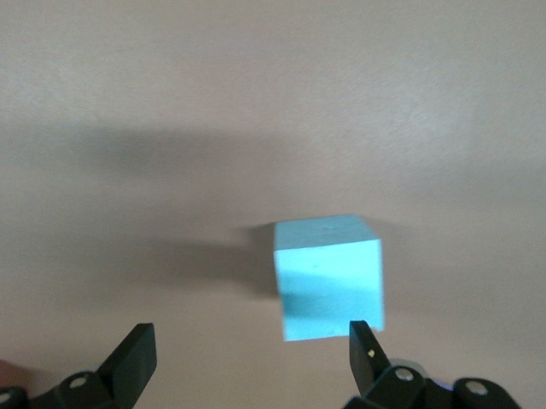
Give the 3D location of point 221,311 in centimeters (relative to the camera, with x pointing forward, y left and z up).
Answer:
(26.1, 4.2, -8.4)

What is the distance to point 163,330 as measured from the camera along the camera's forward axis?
0.265 metres

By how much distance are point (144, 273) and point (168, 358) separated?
7.6cm

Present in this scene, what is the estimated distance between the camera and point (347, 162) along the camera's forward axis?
237mm

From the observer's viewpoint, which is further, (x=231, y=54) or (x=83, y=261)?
(x=83, y=261)

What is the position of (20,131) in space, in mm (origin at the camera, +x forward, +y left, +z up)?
(233, 182, 53)

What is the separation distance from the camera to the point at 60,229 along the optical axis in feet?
0.812

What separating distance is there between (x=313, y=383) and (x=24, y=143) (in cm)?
29.1

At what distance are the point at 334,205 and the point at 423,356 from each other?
14.9 cm

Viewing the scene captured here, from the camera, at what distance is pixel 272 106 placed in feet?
0.752

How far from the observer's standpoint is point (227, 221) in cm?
24.6

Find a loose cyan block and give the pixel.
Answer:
(328, 276)

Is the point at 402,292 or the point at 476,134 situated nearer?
the point at 476,134

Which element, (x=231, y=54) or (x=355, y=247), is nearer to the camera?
(x=355, y=247)

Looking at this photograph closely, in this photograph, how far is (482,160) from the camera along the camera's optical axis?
0.236m

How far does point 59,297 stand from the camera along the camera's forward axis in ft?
0.849

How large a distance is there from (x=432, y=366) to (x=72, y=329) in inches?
11.67

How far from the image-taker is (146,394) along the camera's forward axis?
277 mm
